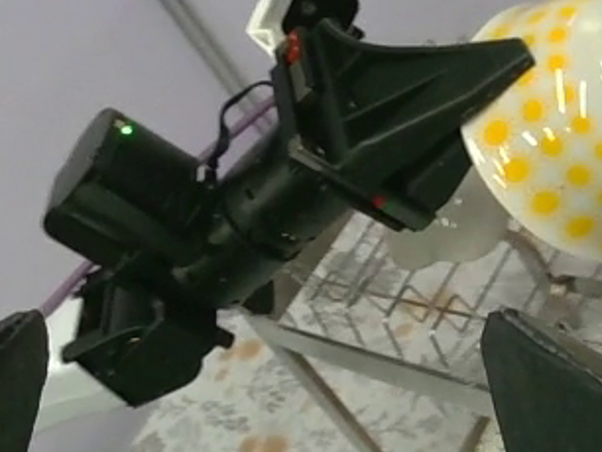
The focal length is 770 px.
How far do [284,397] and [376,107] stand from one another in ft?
2.301

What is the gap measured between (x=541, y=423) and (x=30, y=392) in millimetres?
86

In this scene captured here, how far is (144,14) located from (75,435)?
609 millimetres

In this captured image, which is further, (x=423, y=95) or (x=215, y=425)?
(x=215, y=425)

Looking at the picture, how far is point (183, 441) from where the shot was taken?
100.7 centimetres

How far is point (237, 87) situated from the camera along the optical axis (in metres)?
1.231

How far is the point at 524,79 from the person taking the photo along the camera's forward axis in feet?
0.952

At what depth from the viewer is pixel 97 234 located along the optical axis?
37.3cm

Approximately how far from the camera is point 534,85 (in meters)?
0.288

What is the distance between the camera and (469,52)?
30.6 centimetres

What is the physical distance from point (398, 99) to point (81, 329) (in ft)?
0.733

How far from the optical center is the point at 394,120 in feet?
1.032

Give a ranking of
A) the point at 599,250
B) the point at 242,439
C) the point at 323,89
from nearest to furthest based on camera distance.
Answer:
the point at 599,250 → the point at 323,89 → the point at 242,439

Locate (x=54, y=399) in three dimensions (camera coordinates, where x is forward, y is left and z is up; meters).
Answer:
(0.438, 0.143, -0.100)

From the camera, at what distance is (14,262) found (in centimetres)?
98.6

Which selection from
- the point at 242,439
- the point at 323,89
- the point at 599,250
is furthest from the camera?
the point at 242,439

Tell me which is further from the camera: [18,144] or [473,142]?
[18,144]

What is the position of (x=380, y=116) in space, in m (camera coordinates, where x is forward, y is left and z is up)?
(0.320, -0.033, 0.045)

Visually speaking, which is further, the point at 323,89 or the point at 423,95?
the point at 323,89

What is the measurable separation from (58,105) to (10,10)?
0.134 m

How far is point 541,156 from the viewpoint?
28.7 centimetres

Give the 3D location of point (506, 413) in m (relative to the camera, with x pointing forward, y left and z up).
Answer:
(0.134, -0.035, -0.032)

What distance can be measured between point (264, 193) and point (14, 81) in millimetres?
737
